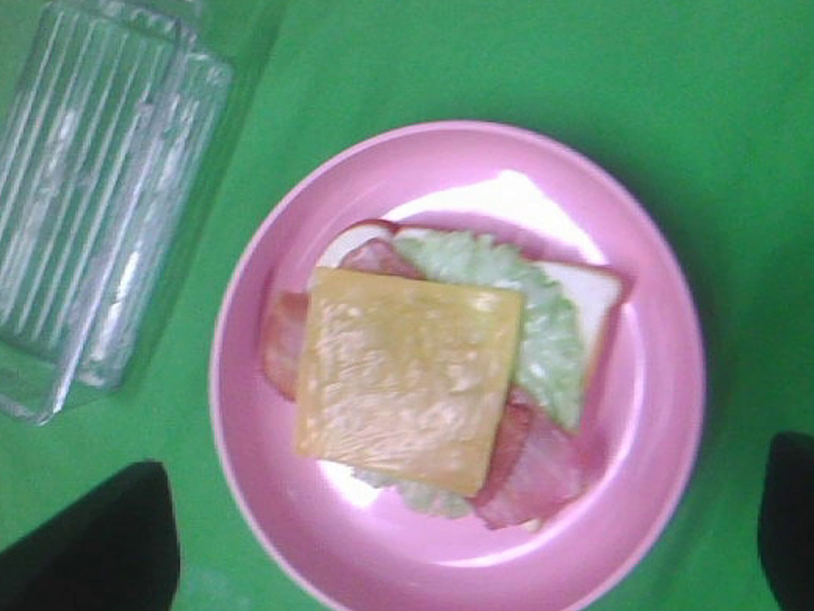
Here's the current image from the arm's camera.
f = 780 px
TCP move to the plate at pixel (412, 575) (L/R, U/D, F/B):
left: 1.4 cm; down: 15.7 cm; forward: 17.1 cm
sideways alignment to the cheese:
left: 1.4 cm
